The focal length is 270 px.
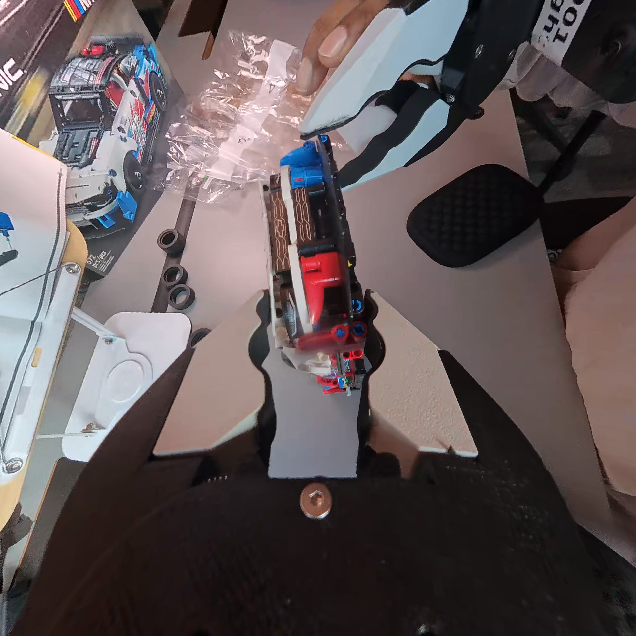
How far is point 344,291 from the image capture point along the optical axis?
0.115m

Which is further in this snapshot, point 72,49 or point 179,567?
point 72,49

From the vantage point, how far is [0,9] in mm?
303

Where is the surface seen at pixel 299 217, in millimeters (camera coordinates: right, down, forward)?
(-9, -47, 125)

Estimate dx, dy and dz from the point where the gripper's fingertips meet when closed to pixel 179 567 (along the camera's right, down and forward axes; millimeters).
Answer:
(-22, 54, -111)

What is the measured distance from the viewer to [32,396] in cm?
24.3

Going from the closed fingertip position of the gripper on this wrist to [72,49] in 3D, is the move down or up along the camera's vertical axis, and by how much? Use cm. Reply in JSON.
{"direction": "up", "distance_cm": 34.9}

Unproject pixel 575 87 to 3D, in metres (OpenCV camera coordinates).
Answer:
(0.243, -0.217, 0.252)

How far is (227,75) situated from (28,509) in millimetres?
773

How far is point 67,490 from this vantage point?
37.5 centimetres

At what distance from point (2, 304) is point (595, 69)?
1.502 ft

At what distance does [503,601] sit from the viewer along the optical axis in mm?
39

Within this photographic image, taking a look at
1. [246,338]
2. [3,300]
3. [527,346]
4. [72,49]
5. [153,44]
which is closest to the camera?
[246,338]

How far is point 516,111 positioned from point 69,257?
1582 millimetres

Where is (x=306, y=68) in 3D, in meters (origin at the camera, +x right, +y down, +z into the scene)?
(-0.007, -0.141, 0.151)

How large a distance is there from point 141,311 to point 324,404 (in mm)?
352

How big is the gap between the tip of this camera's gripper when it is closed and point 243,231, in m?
0.380

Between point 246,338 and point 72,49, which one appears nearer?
point 246,338

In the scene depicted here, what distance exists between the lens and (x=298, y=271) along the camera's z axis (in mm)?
113

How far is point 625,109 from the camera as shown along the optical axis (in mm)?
271

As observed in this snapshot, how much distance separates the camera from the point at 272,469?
34.0 cm

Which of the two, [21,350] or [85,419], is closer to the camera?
[21,350]

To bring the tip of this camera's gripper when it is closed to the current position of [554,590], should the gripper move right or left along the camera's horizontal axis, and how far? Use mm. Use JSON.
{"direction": "right", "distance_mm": 38}

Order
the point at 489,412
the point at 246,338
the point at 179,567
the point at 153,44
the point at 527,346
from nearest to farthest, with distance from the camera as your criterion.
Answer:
the point at 179,567
the point at 489,412
the point at 246,338
the point at 527,346
the point at 153,44

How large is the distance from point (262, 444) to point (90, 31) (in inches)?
23.94

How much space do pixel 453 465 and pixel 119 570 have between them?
0.065m

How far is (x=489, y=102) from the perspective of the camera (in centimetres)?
48.0
